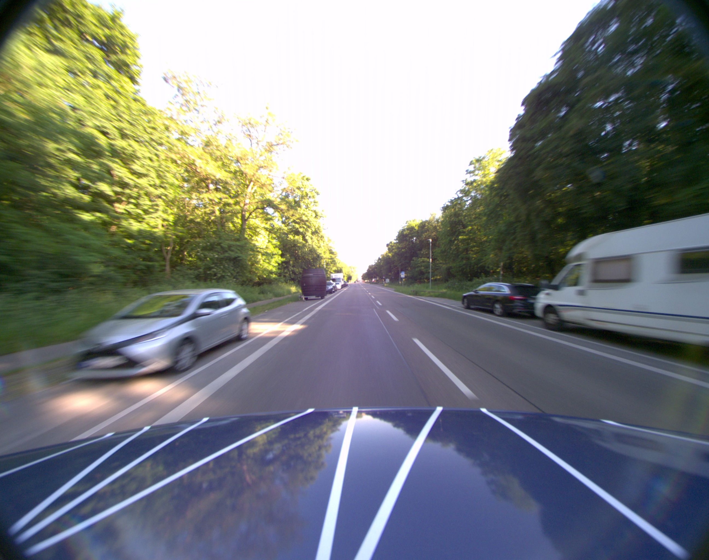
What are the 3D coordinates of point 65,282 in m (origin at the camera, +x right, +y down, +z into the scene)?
(-10.42, -0.01, 8.94)

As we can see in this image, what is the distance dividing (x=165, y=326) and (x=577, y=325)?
31.5 feet

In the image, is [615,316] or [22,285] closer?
[615,316]

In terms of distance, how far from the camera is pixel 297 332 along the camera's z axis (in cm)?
826

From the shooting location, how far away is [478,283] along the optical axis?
1062 inches

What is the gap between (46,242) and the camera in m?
9.10

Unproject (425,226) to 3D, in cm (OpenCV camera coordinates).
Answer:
(1532, -1237, 5461)

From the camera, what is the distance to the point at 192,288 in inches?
609

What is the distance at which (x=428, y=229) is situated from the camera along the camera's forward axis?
5134 centimetres

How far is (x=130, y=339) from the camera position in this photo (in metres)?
3.99

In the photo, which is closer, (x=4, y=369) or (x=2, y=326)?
(x=4, y=369)

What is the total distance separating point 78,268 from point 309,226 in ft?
111

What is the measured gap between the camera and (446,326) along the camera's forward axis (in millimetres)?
8547

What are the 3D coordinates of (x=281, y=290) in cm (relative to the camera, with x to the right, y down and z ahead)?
(-883, 92, 2963)

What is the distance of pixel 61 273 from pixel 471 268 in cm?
3358

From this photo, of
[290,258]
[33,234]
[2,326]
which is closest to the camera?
[2,326]

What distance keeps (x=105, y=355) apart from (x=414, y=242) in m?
61.5

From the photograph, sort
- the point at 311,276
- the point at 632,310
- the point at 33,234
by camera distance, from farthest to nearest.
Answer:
the point at 311,276 → the point at 33,234 → the point at 632,310

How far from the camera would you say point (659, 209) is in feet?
29.7

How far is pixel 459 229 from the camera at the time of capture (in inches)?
1431

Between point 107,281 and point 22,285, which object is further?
point 107,281

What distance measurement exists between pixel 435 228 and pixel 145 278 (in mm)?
46180

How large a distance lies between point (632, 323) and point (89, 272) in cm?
1669
